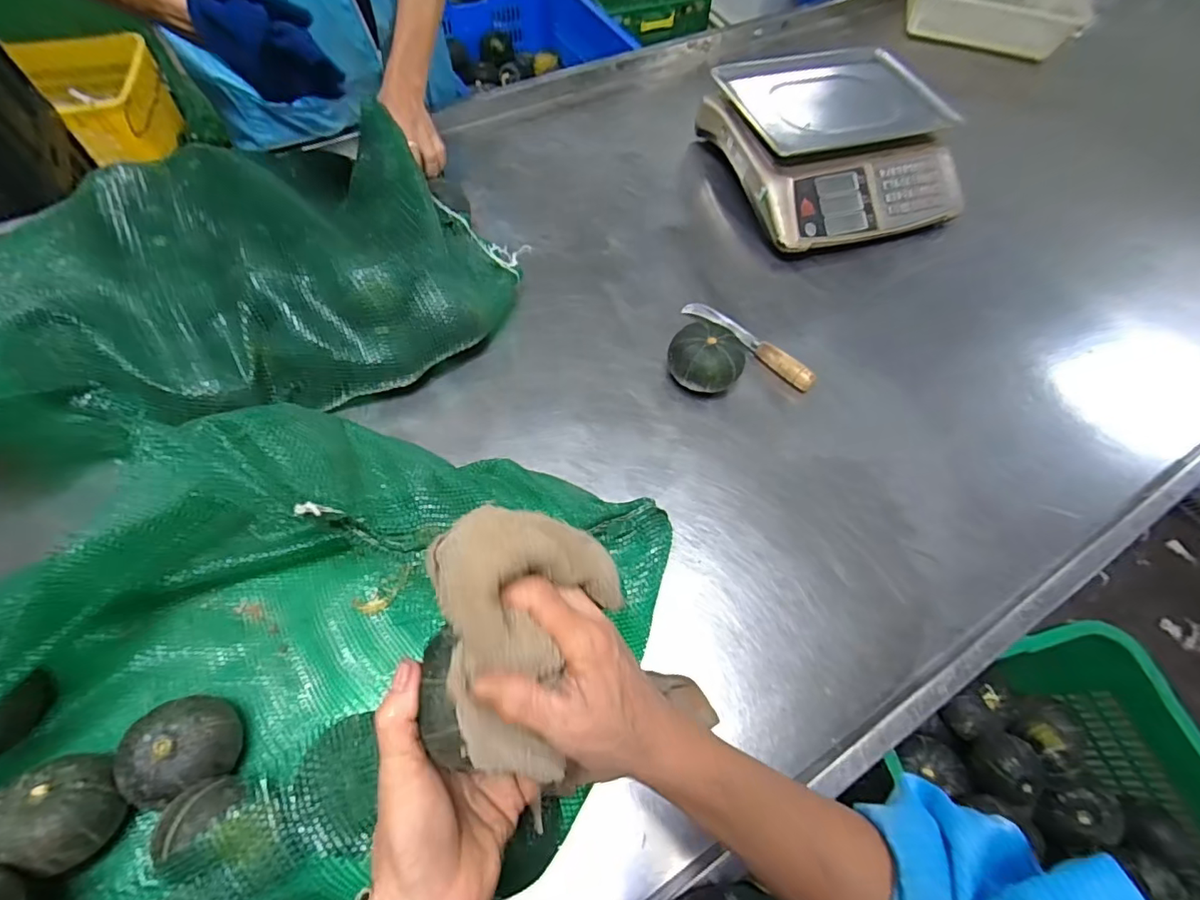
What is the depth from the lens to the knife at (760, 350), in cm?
73.3
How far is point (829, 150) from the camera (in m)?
0.829
